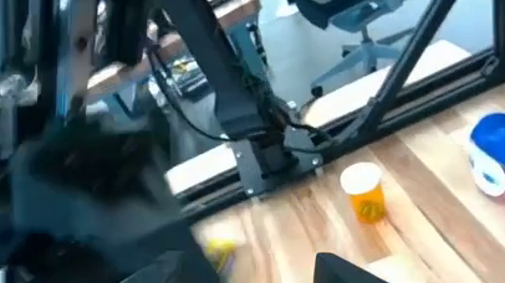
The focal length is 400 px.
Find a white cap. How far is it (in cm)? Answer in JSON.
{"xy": [361, 175], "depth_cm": 48.8}
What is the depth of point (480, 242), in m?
0.430
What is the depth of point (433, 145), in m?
0.558
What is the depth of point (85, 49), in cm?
14.4
